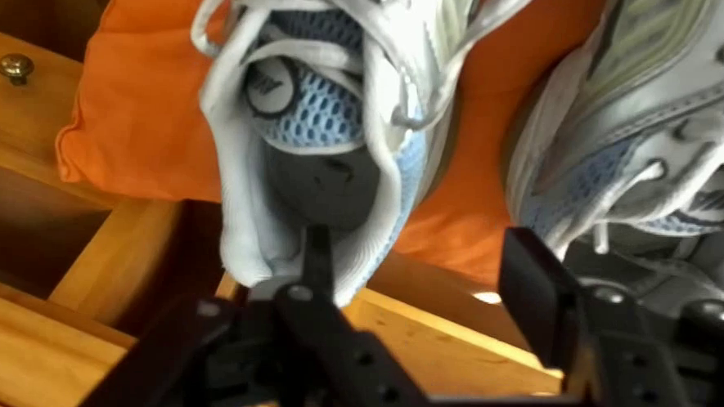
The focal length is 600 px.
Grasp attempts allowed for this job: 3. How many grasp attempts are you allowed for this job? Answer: I am allowed 3 grasp attempts.
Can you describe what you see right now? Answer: I see a pair of white, grey and light blue lace-up sneakers on orange fabric, above wooden furniture that looks like open drawers, with my dark gripper in front.
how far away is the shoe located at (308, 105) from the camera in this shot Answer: 162 mm.
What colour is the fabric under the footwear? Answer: Orange.
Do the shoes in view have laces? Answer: Yes, they do.
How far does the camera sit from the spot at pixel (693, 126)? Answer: 153 mm.
